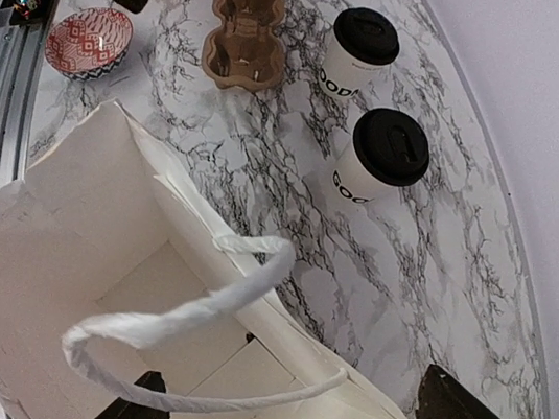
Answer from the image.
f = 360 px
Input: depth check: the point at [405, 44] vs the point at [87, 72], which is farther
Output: The point at [405, 44].
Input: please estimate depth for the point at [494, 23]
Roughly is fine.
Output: 52cm.
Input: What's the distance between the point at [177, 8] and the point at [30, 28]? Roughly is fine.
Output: 24cm.
